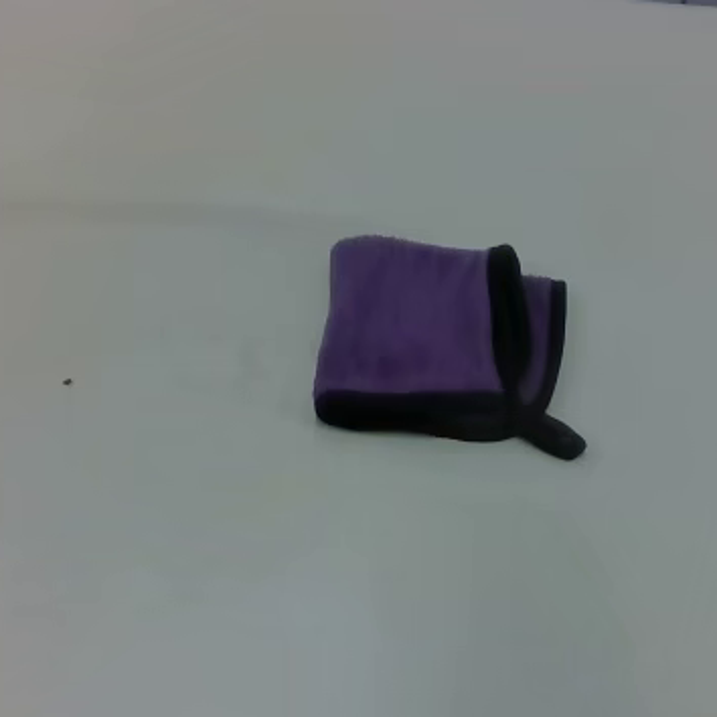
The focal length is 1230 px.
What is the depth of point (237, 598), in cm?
53.1
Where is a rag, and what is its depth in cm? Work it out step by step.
Position in the image: (434, 341)
Edge pixels: (325, 325), (562, 355)
Size in pixels = √((562 − 325)² + (355 − 325)²) = 239 px
Real size ≈ 11.6 cm
Depth = focal length × real size / size in pixels = 1230 × 11.6 / 239 = 59.7 cm
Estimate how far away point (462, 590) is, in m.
0.536
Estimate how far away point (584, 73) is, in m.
0.726
